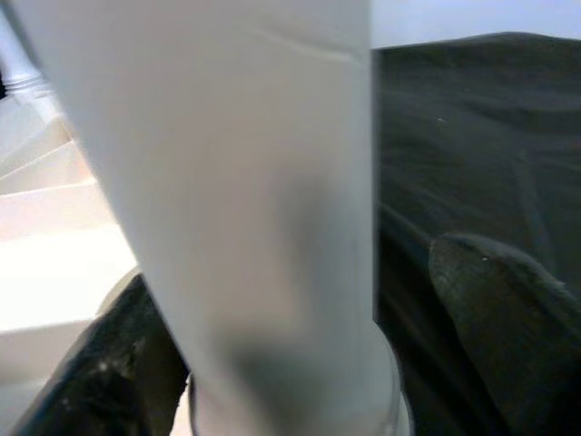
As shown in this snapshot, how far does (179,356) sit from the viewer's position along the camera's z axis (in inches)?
2.73

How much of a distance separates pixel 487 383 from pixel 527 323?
17 mm

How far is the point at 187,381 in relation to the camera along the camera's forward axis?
70 mm

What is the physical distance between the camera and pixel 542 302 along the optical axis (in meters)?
0.065

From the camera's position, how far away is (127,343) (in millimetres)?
62

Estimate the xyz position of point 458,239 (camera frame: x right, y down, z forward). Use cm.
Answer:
(4.2, 0.6, 9.1)

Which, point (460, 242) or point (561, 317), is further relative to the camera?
point (460, 242)

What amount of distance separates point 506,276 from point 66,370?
8.0cm

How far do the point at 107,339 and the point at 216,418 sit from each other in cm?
2.5

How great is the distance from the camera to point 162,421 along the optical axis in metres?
0.067

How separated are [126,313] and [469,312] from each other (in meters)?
0.070

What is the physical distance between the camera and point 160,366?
0.067 metres

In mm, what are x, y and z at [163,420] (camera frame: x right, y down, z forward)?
(-23, 38, 67)

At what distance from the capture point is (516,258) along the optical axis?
0.080 meters

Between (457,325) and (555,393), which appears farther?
(457,325)

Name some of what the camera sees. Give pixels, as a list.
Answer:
- leg (245, 183)

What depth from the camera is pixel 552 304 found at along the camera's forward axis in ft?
0.209
